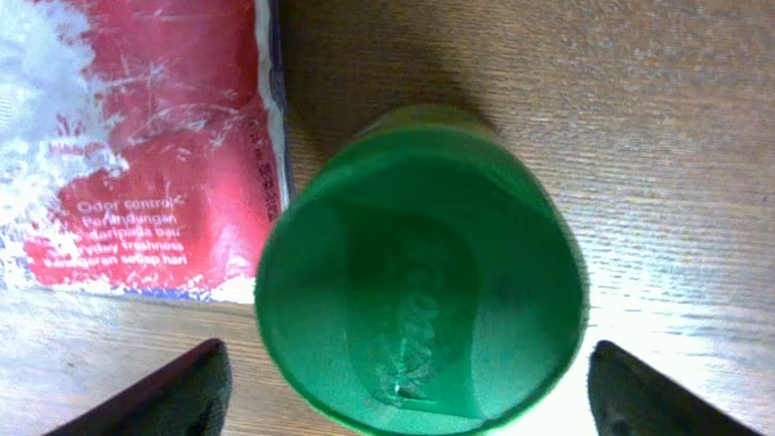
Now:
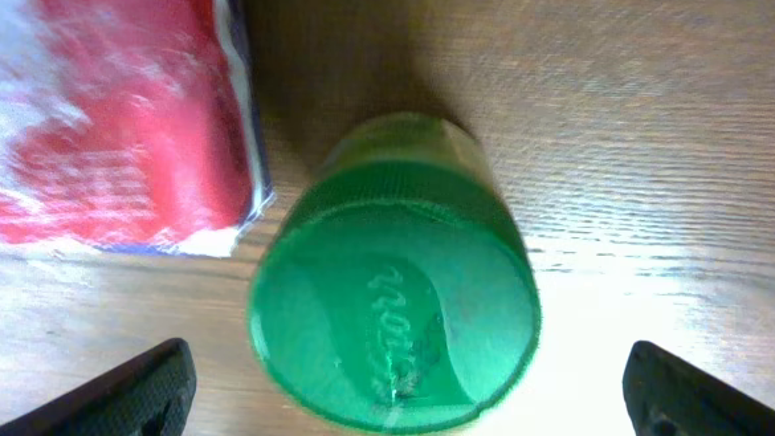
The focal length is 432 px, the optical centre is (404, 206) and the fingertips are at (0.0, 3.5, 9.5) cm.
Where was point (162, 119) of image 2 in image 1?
[204, 172]
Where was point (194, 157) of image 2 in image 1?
[231, 208]
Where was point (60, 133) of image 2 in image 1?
[107, 183]
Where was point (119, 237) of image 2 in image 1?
[152, 283]
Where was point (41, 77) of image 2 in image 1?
[97, 132]
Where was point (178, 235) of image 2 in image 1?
[210, 282]
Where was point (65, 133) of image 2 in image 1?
[112, 183]
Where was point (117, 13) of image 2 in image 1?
[171, 74]
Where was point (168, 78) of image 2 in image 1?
[213, 133]
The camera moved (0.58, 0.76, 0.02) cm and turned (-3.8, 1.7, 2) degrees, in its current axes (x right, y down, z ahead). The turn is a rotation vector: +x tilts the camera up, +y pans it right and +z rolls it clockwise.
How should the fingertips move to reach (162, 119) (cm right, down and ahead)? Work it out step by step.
In image 1: (204, 172)
Lens distortion: small
Without the rotation = (204, 172) rotated by (3.8, -1.7, -2) degrees = (185, 150)
Parallax in y = 150 − 119 = 31 px
Pixels from centre = 150 − 206 = -56 px
Depth = (focal length × move down − pixels from centre × move ahead) / parallax = (432 × 0.76 − (-56) × 0.02) / 31 = (328.32 − (-1.12)) / 31 = 329.44 / 31 = 10.6 cm
Right of the camera = (x − centre x) × depth / focal length = (162 − 404) × 10.6 / 432 = -5.9 cm
Down from the camera = (y − centre y) × depth / focal length = (119 − 206) × 10.6 / 432 = -2.1 cm
Offset = (right, down, depth) − fingertips = (-5.9, -2.1, 10.6) − (0.0, 3.5, 9.5) = (-5.9, -5.6, 1.1) cm
If I closed now, would that point be between the fingertips? no
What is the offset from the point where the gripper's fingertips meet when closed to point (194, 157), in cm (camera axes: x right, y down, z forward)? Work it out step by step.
In image 1: (231, 208)
Lens distortion: small
Without the rotation = (231, 208) rotated by (3.8, -1.7, -2) degrees = (215, 186)
Parallax in y = 186 − 157 = 29 px
Pixels from centre = 186 − 206 = -20 px
Depth = (focal length × move down − pixels from centre × move ahead) / parallax = (432 × 0.76 − (-20) × 0.02) / 29 = (328.32 − (-0.4)) / 29 = 328.72 / 29 = 11.3 cm
Right of the camera = (x − centre x) × depth / focal length = (194 − 404) × 11.3 / 432 = -5.5 cm
Down from the camera = (y − centre y) × depth / focal length = (157 − 206) × 11.3 / 432 = -1.3 cm
Offset = (right, down, depth) − fingertips = (-5.5, -1.3, 11.3) − (0.0, 3.5, 9.5) = (-5.5, -4.8, 1.8) cm
If I closed now, would that point be between the fingertips? no
